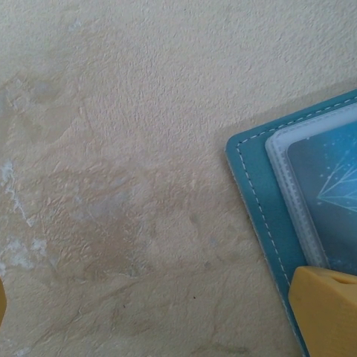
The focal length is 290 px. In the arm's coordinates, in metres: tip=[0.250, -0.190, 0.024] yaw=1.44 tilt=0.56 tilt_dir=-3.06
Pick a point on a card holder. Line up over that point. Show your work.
Card holder: at (256, 193)
Going straight down, the gripper lands at: (148, 274)
Offset right in the image ≈ 0.037 m
Offset up in the image ≈ 0.029 m
Image right, in the arm's axes = (cos(yaw), sin(yaw)) = (cos(1.44), sin(1.44)) = (0.130, 0.991)
Image up, in the arm's axes = (-sin(yaw), cos(yaw)) = (-0.991, 0.130)
Move = offset right · image right + offset up · image up = 0.037 · (0.130, 0.991) + 0.029 · (-0.991, 0.130) = (-0.024, 0.040) m
Target = tip + move = (0.250, -0.190) + (-0.024, 0.040) = (0.226, -0.150) m
Distance to move = √((-0.024)² + 0.040²) = 0.047 m
Lined up to begin with (within 0.02 m)? 0.047 ≥ 0.02, so no
